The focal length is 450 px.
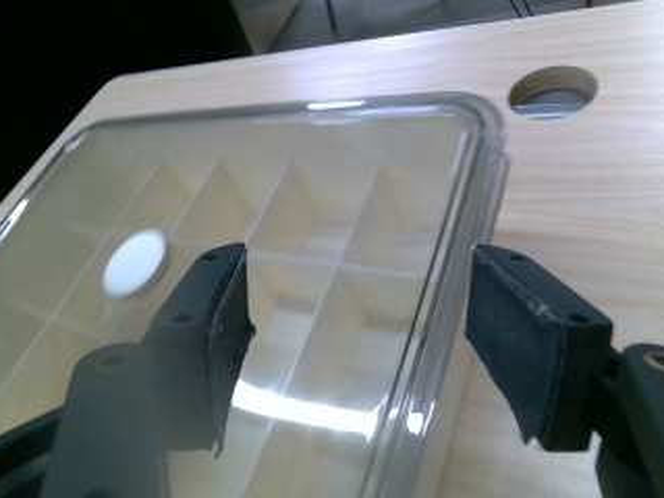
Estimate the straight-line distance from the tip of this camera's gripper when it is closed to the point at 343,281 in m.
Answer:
0.093

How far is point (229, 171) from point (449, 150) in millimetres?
145

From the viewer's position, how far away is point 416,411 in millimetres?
130

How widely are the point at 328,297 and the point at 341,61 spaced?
0.268m

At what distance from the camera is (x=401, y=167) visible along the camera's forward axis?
0.740ft

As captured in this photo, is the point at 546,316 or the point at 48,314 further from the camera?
the point at 48,314

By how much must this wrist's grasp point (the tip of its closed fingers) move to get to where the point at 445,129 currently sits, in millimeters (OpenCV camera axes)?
(43, -58, 84)

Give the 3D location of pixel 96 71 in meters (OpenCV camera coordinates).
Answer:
(-0.554, -0.417, 1.037)

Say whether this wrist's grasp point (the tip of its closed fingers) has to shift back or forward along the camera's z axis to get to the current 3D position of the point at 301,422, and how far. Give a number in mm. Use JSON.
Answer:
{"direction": "forward", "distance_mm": 74}

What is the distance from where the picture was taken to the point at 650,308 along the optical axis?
7.57 inches

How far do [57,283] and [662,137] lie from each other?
0.368 metres

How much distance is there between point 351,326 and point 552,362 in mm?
151

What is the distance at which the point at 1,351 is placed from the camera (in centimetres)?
26.3

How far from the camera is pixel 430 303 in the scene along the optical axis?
14.5 centimetres

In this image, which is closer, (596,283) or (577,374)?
(577,374)

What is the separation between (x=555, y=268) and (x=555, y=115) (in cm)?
11.1

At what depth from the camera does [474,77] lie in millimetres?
315

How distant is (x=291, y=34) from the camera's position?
1881 mm

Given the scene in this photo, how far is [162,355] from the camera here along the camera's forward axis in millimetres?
69

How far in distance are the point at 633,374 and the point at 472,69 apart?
30.0cm

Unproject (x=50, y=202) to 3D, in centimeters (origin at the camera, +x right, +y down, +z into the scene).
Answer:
(-19.1, -3.2, 29.9)

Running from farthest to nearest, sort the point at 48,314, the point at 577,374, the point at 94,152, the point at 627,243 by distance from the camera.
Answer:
the point at 94,152 > the point at 48,314 > the point at 627,243 > the point at 577,374

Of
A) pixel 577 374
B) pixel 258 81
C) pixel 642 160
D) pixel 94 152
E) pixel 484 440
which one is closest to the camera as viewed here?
pixel 577 374

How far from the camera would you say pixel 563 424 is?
0.073 m

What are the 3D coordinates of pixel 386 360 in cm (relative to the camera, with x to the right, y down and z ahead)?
(2.6, 5.4, 22.0)

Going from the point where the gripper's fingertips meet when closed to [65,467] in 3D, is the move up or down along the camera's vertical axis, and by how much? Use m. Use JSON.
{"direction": "down", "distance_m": 0.017}

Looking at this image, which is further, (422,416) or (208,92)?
(208,92)
